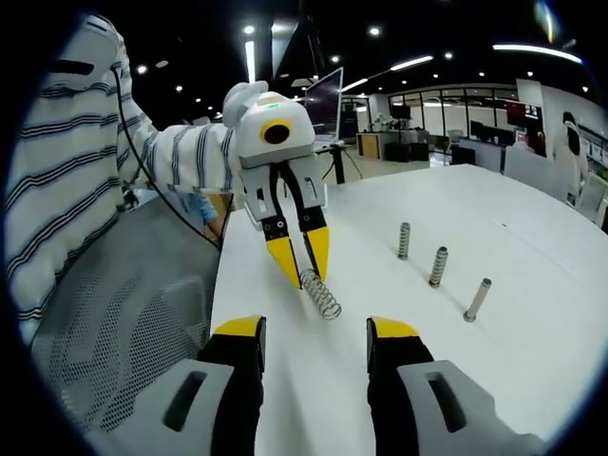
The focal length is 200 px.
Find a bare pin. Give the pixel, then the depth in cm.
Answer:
[478, 298], 14.9 cm

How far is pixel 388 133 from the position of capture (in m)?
4.360

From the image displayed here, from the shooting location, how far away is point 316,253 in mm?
176

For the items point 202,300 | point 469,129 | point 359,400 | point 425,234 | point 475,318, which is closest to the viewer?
point 359,400

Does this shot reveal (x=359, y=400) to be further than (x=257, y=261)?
No

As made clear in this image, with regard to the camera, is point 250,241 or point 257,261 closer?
point 257,261

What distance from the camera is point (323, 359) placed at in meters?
0.172

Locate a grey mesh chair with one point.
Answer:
(123, 313)

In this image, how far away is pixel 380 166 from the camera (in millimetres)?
4044

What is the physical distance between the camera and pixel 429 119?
456.2cm

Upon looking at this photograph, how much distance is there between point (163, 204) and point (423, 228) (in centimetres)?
50.4

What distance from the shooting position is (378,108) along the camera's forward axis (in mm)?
5267

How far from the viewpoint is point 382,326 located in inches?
3.60

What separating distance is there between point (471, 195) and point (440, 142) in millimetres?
5231

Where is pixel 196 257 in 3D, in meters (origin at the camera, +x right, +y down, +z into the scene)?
(-0.226, 0.050, 0.342)

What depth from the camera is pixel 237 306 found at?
253 millimetres

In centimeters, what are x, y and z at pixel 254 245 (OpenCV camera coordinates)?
(-11.8, 2.8, 39.6)

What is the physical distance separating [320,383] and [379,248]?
0.770ft

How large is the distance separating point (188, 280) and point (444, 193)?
2.210 feet
